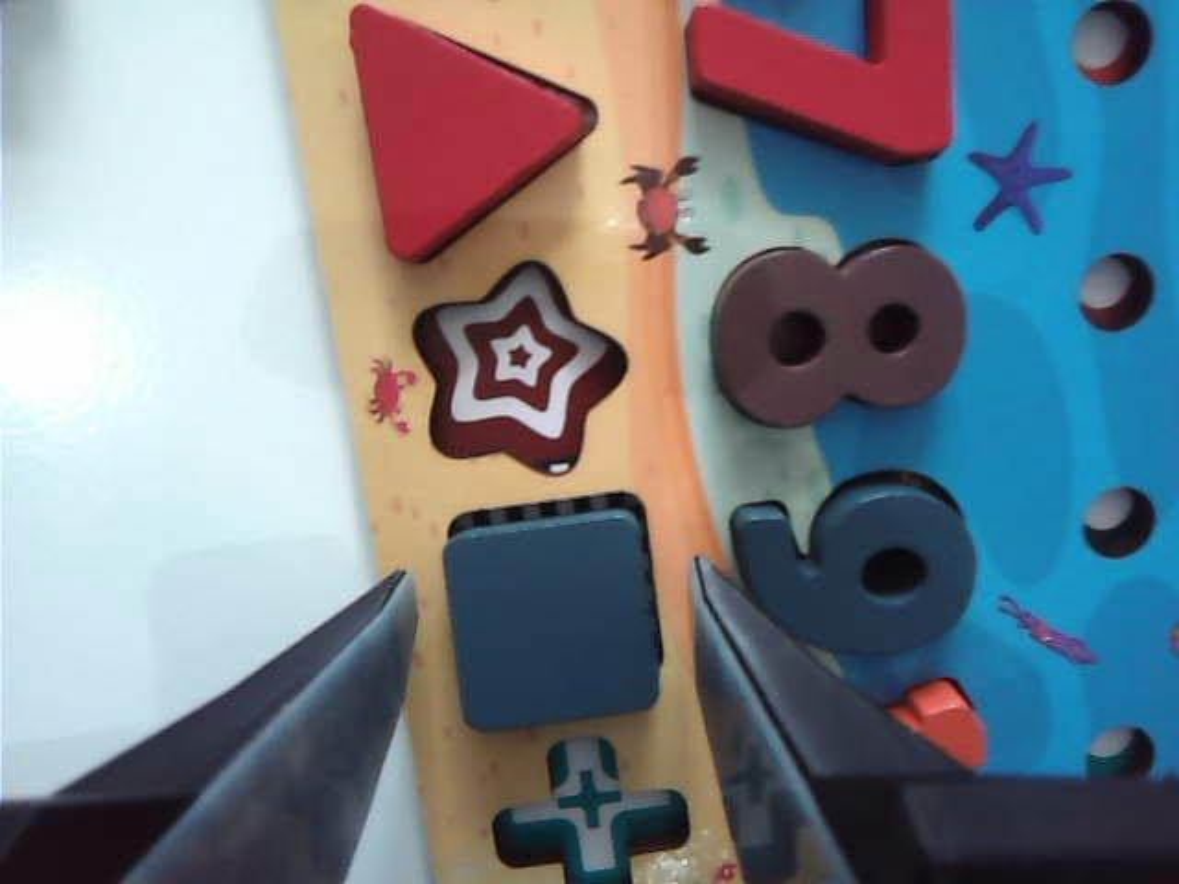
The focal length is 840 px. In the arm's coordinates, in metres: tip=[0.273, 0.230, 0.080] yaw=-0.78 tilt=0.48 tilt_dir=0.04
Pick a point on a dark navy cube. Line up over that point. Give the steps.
Dark navy cube: at (555, 617)
Going straight down, the gripper lands at: (550, 588)
Gap right in the image ≈ 0.002 m
Gap up in the image ≈ -0.005 m
Image right, in the arm's axes = (cos(yaw), sin(yaw)) = (cos(-0.78), sin(-0.78)) = (0.711, -0.703)
Image up, in the arm's axes = (-sin(yaw), cos(yaw)) = (0.703, 0.711)
Move = gap right × image right + gap up × image up = 0.002 × (0.711, -0.703) + (-0.005) × (0.703, 0.711) = (-0.002, -0.005) m
Target = tip + move = (0.273, 0.230) + (-0.002, -0.005) = (0.271, 0.225) m
Distance to move = √((-0.002)² + (-0.005)²) = 0.005 m
Lined up before moving (within 0.02 m)? 0.005 < 0.02, so yes
